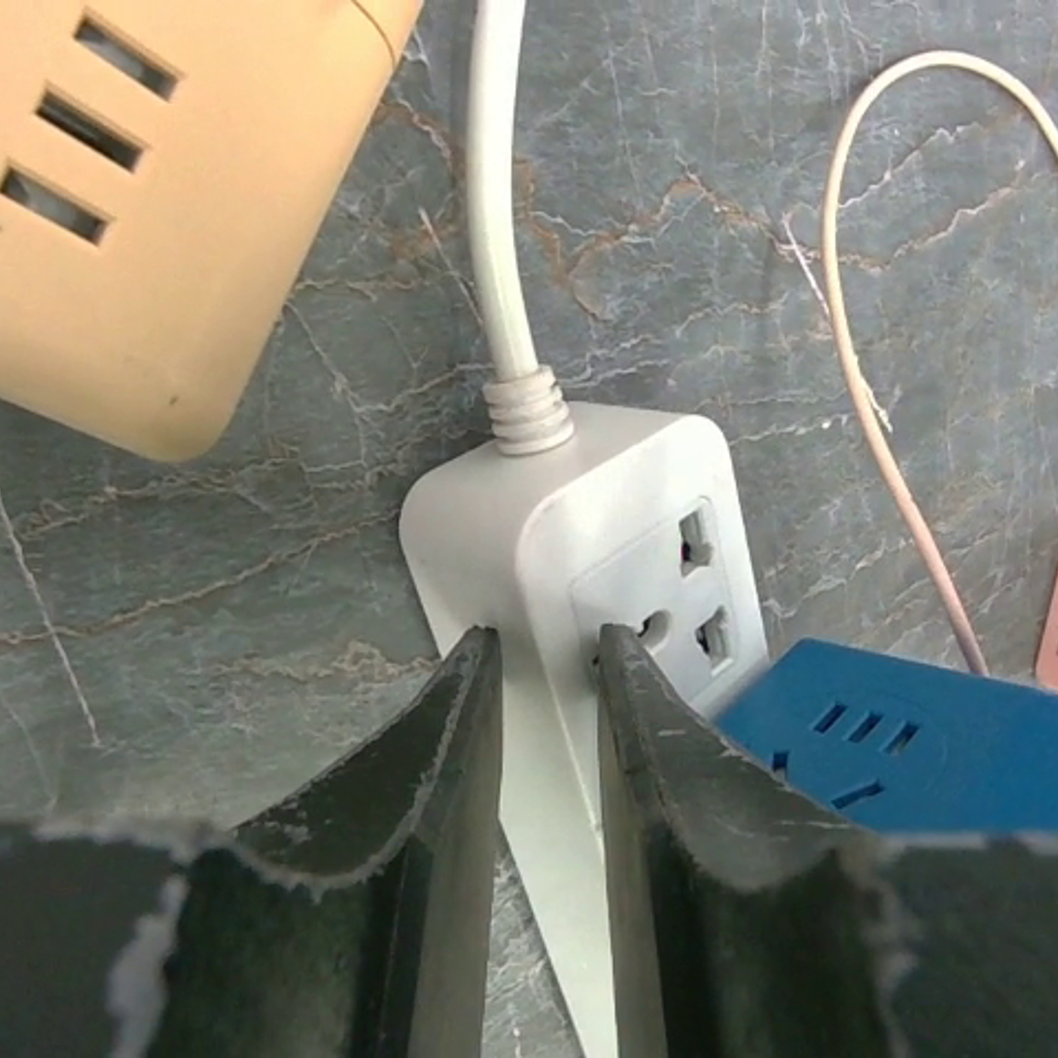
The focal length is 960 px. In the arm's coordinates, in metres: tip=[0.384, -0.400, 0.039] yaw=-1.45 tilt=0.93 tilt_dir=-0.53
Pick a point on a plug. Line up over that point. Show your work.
Plug: pixel (580, 538)
Spot straight below the gripper: (546, 651)
Offset right in the picture ≈ 0.001 m
Offset up in the picture ≈ 0.018 m
Picture right, in the arm's axes = (cos(yaw), sin(yaw)) = (cos(-1.45), sin(-1.45)) = (0.121, -0.993)
Picture up, in the arm's axes = (-sin(yaw), cos(yaw)) = (0.993, 0.121)
Move = offset right × picture right + offset up × picture up = 0.001 × (0.121, -0.993) + 0.018 × (0.993, 0.121) = (0.018, 0.001) m
Goal = tip + move = (0.384, -0.400) + (0.018, 0.001) = (0.402, -0.399) m
Distance to move = √(0.018² + 0.001²) = 0.018 m
Already lined up (within 0.02 m)? 0.018 < 0.02, so yes
